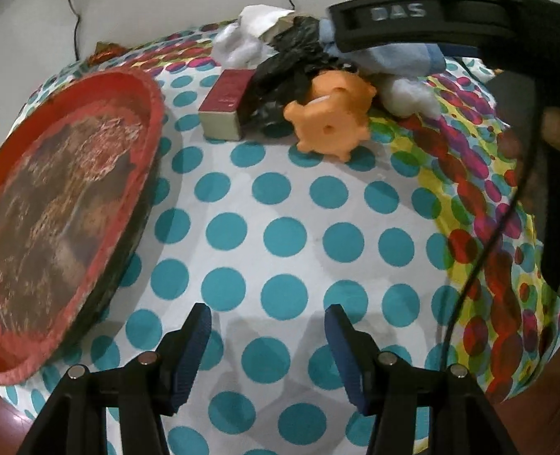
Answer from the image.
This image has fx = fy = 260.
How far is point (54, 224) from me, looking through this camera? 15.0 centimeters, roughly.
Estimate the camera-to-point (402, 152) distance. Somewhere near 17.1 centimeters.
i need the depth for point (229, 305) 12.6 centimeters or so.
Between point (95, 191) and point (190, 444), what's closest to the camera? Point (190, 444) is closest.
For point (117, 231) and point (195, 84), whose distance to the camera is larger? Probably point (195, 84).
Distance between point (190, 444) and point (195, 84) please 28.8 centimeters
